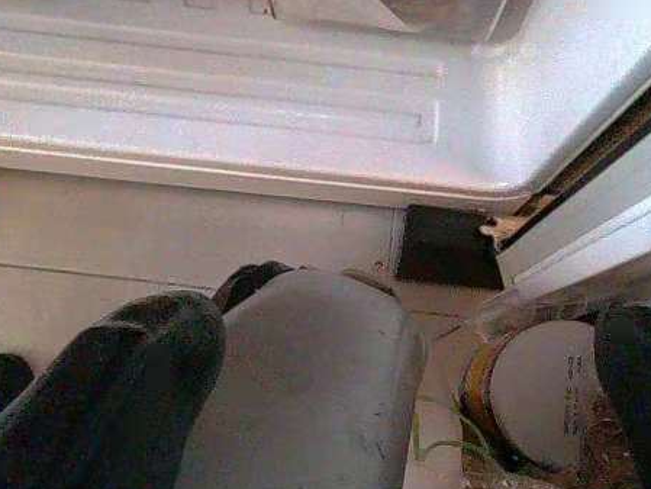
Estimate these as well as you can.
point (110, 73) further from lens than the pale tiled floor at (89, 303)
no
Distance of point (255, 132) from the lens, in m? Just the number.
0.453
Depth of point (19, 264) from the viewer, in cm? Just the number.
57.3
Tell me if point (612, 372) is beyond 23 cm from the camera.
no
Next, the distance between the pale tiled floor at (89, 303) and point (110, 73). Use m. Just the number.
0.223
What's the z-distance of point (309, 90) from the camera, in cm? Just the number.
44.2
